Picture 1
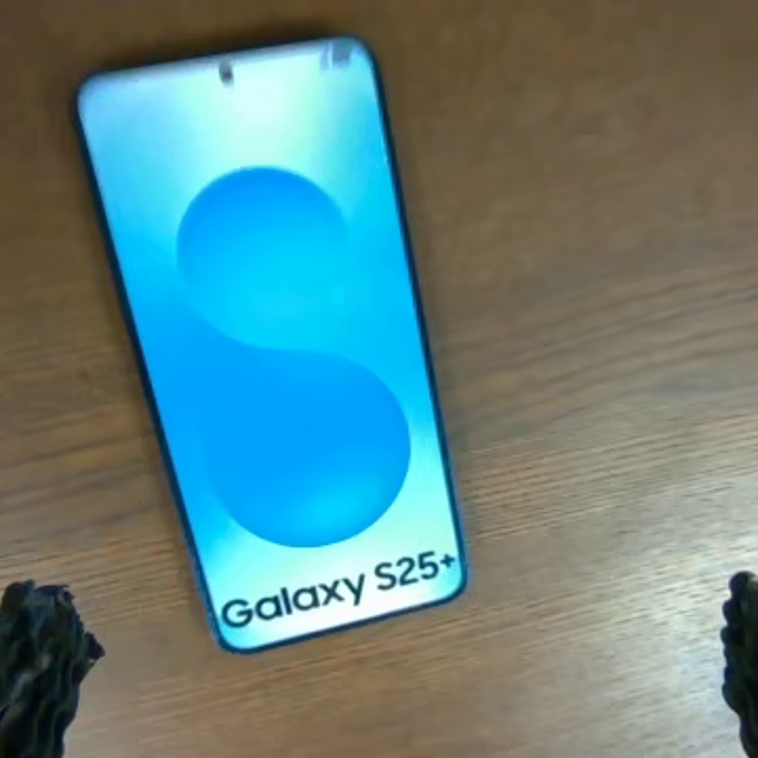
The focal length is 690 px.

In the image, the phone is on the left.
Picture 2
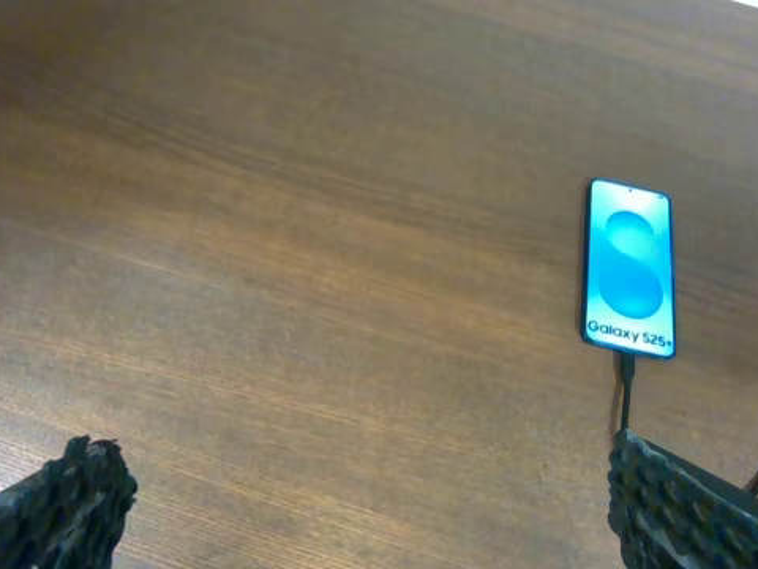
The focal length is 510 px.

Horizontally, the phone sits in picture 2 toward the right.
